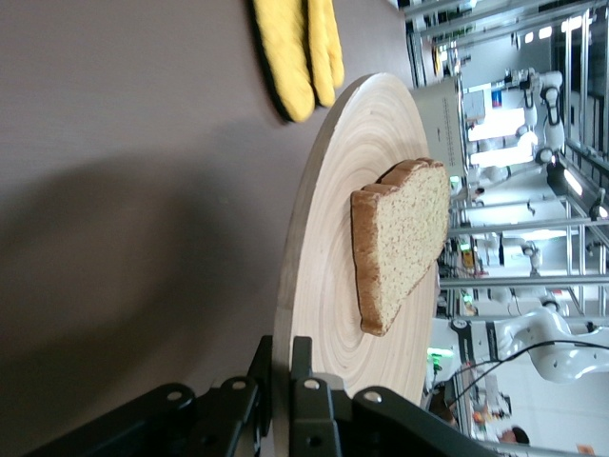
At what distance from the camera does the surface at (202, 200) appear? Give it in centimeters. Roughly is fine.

28 cm.

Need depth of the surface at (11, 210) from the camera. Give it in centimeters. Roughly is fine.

Close to 17 cm.

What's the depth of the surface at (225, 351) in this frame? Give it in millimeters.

Close to 293 mm.

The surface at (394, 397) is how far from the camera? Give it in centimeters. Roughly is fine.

The camera is 11 cm from the surface at (394, 397).

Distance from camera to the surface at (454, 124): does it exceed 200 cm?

no

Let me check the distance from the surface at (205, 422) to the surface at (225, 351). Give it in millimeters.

approx 208 mm

